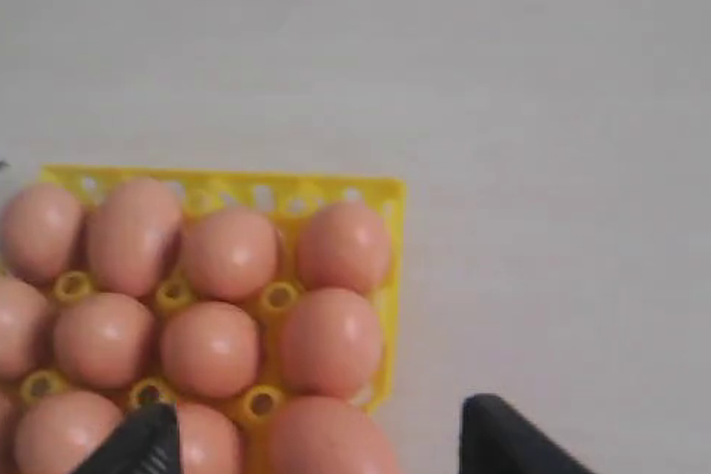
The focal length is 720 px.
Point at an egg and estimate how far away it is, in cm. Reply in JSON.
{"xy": [330, 339], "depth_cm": 28.4}
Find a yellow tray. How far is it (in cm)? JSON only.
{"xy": [287, 197], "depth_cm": 35.1}
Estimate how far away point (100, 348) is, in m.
0.300
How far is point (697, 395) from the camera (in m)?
0.326
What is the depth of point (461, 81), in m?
0.430
